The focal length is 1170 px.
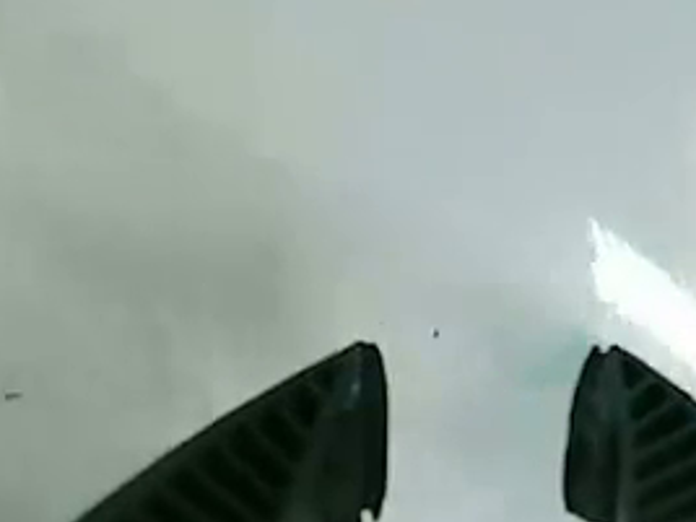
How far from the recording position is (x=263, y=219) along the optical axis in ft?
0.62

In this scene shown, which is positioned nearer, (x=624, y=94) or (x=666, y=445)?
(x=666, y=445)

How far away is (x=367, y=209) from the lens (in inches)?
7.74

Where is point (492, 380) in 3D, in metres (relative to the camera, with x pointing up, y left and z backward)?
(-0.020, -0.024, -0.195)

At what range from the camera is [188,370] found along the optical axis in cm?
18.0

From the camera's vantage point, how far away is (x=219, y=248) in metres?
0.19

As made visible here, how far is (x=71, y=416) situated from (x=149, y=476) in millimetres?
66

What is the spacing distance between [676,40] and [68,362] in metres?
0.13

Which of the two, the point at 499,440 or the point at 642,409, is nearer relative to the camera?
the point at 642,409

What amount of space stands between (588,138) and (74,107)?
9.1 centimetres

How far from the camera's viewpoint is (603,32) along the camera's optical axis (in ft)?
0.73

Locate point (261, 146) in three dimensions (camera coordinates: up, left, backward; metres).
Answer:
(0.019, 0.014, -0.193)

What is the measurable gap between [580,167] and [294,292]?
60mm

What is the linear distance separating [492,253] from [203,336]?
2.05 inches

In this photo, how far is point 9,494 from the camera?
0.552 ft

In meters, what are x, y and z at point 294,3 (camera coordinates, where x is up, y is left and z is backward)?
(0.045, 0.009, -0.202)

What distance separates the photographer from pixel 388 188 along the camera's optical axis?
19.9cm

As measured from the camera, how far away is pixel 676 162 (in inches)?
8.60

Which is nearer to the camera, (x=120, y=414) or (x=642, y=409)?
(x=642, y=409)

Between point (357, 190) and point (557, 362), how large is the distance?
45 mm

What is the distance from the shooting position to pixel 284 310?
18.7 cm
